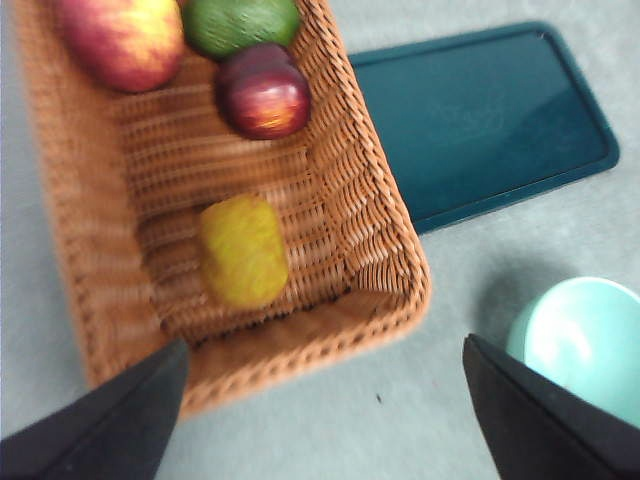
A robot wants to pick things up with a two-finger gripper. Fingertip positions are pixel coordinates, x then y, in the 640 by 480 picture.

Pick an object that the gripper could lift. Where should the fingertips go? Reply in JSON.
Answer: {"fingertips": [[181, 274], [295, 246]]}

